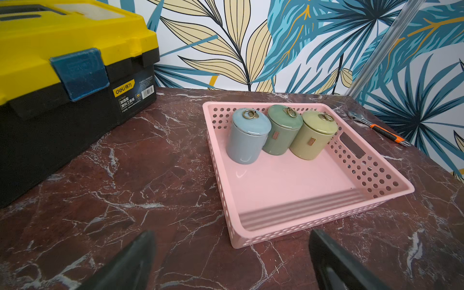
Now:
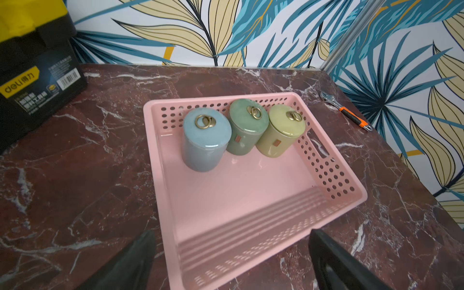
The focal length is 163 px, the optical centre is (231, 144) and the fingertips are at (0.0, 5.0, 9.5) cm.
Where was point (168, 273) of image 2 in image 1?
[232, 223]
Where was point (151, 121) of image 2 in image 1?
[208, 115]
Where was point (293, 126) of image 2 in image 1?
[326, 125]
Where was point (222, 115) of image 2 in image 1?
[262, 113]
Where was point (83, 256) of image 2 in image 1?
[150, 214]
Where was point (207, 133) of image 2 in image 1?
[251, 122]
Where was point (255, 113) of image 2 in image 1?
[291, 113]
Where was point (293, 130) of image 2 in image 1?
[326, 128]
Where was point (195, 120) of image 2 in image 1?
[242, 113]
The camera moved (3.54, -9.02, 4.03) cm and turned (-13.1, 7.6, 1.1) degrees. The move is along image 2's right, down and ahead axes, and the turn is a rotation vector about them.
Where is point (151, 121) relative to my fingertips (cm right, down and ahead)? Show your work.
In image 1: (208, 115)
Lens distortion: small
Without the rotation = (208, 115) rotated by (13.1, -7.6, -1.1) degrees = (182, 73)
Parallax in y = 73 - 121 = -48 px
Pixels from centre = 73 - 144 = -71 px
Depth = (focal length · move down - pixels from centre · move ahead) / parallax = (163 · (-9.02) - (-71) · 4.03) / (-48) = (-1470.26 - (-286.13)) / (-48) = -1184.13 / (-48) = 24.7 cm
Right of the camera ≈ -12.1 cm
Down from the camera ≈ -3.1 cm
From the fingertips = (right, down, depth) - fingertips = (-12.1, -3.1, 24.7) - (0.0, 5.0, 9.5) = (-12.1, -8.1, 15.2) cm
Between the fingers? no
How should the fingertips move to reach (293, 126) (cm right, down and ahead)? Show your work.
In image 1: (326, 125)
Lens distortion: small
Without the rotation = (326, 125) rotated by (13.1, -7.6, -1.1) degrees = (302, 86)
Parallax in y = 86 - 126 = -40 px
Pixels from centre = 86 - 144 = -58 px
Depth = (focal length · move down - pixels from centre · move ahead) / parallax = (163 · (-9.02) - (-58) · 4.03) / (-40) = (-1470.26 - (-233.74)) / (-40) = -1236.52 / (-40) = 30.9 cm
Right of the camera ≈ 11.8 cm
Down from the camera ≈ -3.2 cm
From the fingertips = (right, down, depth) - fingertips = (11.8, -3.2, 30.9) - (0.0, 5.0, 9.5) = (11.8, -8.2, 21.4) cm
Between the fingers? no
